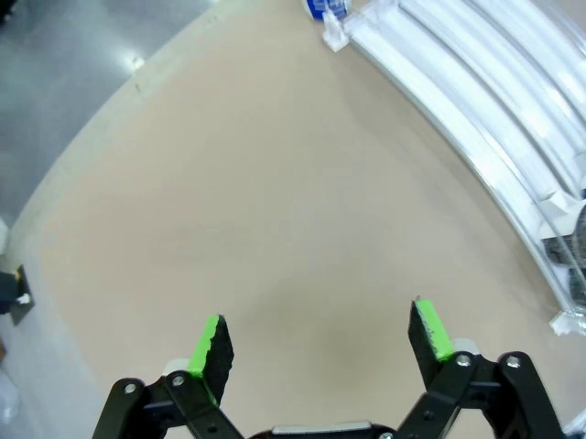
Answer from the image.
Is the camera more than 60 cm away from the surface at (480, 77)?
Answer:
no
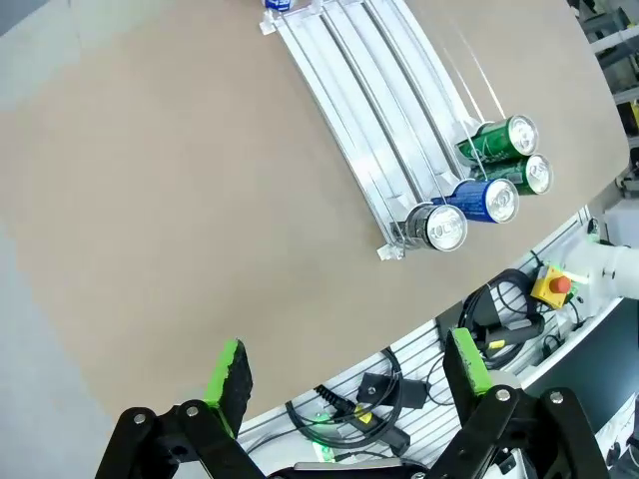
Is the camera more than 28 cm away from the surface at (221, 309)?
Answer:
yes
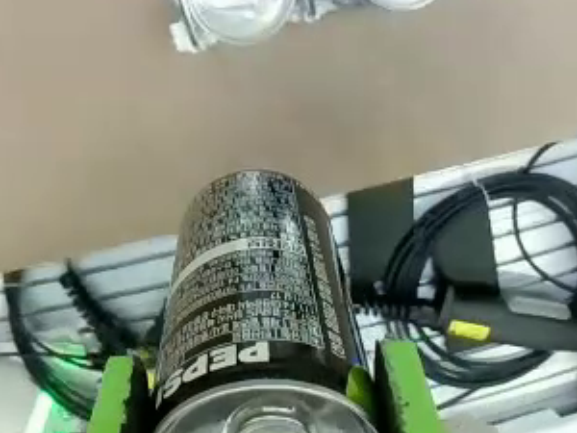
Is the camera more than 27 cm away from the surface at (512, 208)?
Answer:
yes
